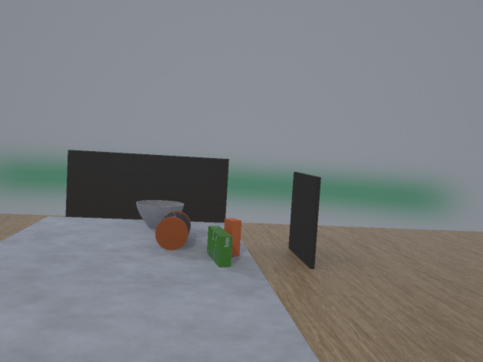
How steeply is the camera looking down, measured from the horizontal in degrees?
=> 4 degrees
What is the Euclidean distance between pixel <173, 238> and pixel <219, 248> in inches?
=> 5.7 inches
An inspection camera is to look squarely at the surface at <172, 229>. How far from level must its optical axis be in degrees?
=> 0 degrees
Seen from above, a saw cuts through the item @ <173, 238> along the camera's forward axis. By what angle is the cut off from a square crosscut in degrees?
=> 87 degrees
